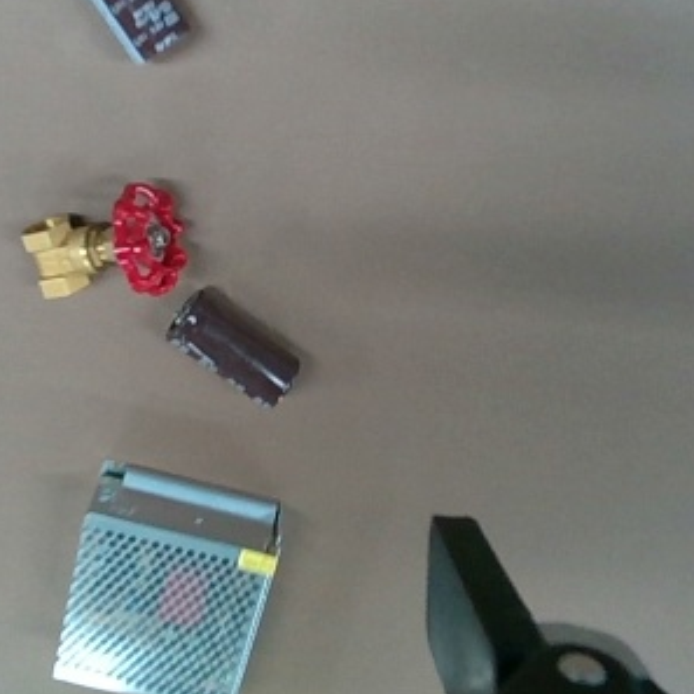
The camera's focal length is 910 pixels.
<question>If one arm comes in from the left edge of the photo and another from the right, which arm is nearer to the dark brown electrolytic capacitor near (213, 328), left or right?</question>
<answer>Left</answer>
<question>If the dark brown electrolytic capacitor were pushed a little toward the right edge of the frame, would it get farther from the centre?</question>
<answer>No</answer>
